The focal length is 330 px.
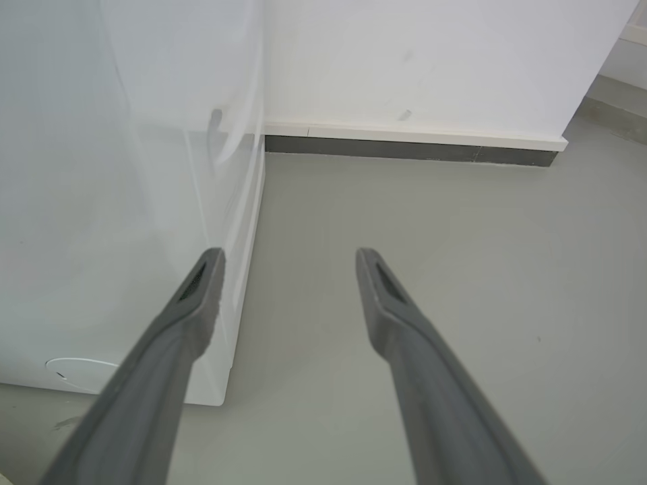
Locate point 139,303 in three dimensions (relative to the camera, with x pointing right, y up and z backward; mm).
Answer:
(-124, -41, -211)

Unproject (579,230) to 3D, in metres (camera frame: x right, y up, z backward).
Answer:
(0.505, 0.025, -0.702)

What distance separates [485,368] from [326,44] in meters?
0.628

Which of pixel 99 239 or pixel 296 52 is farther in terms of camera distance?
pixel 296 52

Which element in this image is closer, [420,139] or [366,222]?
[366,222]

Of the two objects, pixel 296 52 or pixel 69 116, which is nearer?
pixel 69 116

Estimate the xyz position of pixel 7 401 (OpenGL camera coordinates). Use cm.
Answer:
(-38.7, -19.7, -35.3)

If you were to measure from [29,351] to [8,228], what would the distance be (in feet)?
0.610

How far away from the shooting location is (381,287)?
9.5 cm

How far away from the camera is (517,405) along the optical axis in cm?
44.1

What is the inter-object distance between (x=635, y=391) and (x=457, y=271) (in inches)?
10.81

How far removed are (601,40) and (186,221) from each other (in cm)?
84.0

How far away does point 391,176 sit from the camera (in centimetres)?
77.3

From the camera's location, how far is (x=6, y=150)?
0.405ft

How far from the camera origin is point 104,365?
0.949 feet

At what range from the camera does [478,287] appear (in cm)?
57.4

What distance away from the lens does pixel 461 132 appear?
0.778 metres

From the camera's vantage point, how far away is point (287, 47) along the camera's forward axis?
0.654 m

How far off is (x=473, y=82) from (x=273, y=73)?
0.411 m

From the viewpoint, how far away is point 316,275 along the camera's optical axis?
0.557m

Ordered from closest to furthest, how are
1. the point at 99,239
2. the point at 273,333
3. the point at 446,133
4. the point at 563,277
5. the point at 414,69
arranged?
1. the point at 99,239
2. the point at 273,333
3. the point at 563,277
4. the point at 414,69
5. the point at 446,133

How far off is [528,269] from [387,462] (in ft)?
1.372

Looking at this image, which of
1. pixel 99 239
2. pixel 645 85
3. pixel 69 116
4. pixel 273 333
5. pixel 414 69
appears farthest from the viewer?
pixel 645 85
